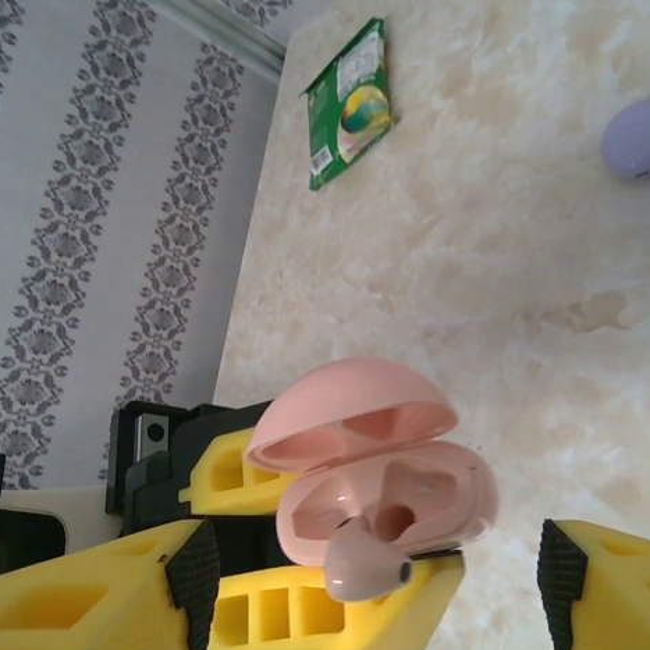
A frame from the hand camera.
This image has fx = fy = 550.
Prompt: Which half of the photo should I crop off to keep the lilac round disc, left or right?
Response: left

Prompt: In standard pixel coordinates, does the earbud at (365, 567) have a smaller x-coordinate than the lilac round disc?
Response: yes

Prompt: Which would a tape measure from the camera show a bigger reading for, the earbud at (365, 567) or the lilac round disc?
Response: the lilac round disc

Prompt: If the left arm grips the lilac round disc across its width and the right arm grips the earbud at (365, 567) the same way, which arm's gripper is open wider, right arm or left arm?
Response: left arm

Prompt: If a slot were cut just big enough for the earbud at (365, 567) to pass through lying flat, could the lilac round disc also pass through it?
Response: no

